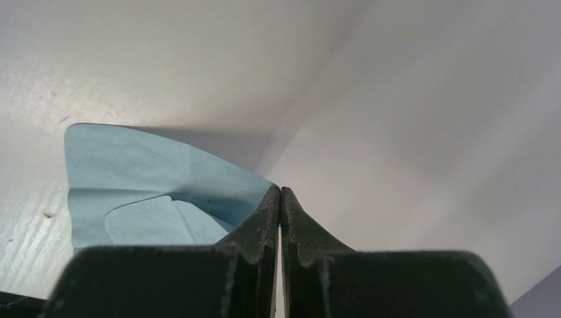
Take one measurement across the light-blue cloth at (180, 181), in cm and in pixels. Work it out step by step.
True span ≈ 11.1 cm
Endpoints: (70, 188), (260, 177)
Apparent span = √((260 - 70)² + (188 - 177)²) = 190 px
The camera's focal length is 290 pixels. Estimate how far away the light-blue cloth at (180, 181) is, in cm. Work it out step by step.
Distance = focal length · true span / apparent span = 290 · 11.1 / 190 = 16.9 cm
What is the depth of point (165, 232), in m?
0.19
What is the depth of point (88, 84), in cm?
13.9
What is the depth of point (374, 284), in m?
0.03
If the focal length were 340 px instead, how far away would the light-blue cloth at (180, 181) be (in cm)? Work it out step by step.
Distance = focal length · true span / apparent span = 340 · 11.1 / 190 = 19.9 cm
